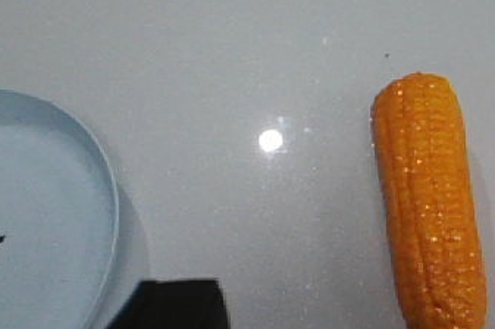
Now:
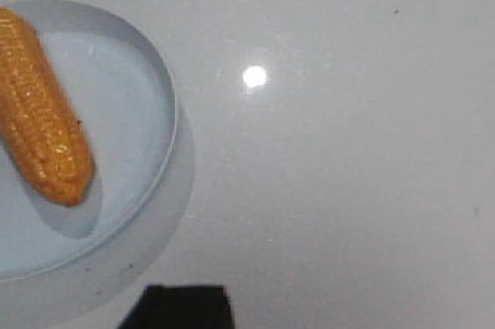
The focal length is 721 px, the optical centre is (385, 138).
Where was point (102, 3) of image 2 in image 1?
[32, 86]
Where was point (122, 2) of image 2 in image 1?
[56, 81]
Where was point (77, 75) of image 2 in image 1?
[1, 177]
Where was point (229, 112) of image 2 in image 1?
[189, 202]
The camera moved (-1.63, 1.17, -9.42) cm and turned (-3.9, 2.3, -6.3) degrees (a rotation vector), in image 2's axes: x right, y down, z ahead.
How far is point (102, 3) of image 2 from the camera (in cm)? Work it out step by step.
Same point in image 1: (32, 86)
Lens distortion: small
With the camera's turn undone = (32, 86) rotated by (3.9, -2.3, 6.3) degrees = (3, -7)
Disparity in x = 3 − 102 = -99 px
Pixels from centre = 3 − 385 = -382 px
Depth = (focal length × move right − pixels from centre × move ahead) / disparity = (721 × (-1.63) − (-382) × (-9.42)) / (-99) = (-1175.23 − 3598.44) / (-99) = -4773.67 / (-99) = 48.2 cm
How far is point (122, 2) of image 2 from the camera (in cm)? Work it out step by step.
Same point in image 1: (56, 81)
Lens distortion: small
With the camera's turn undone = (56, 81) rotated by (3.9, -2.3, 6.3) degrees = (28, -9)
Disparity in x = 28 − 122 = -94 px
Pixels from centre = 28 − 385 = -357 px
Depth = (focal length × move right − pixels from centre × move ahead) / disparity = (721 × (-1.63) − (-357) × (-9.42)) / (-94) = (-1175.23 − 3362.94) / (-94) = -4538.17 / (-94) = 48.3 cm
